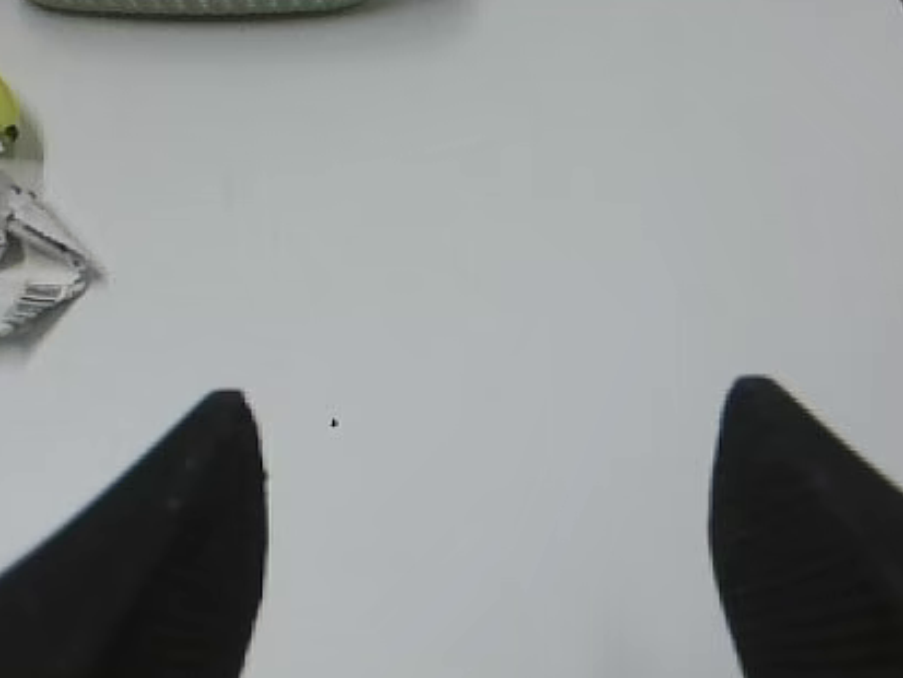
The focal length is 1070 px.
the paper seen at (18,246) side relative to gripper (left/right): Left
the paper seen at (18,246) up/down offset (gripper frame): 0.100 m down
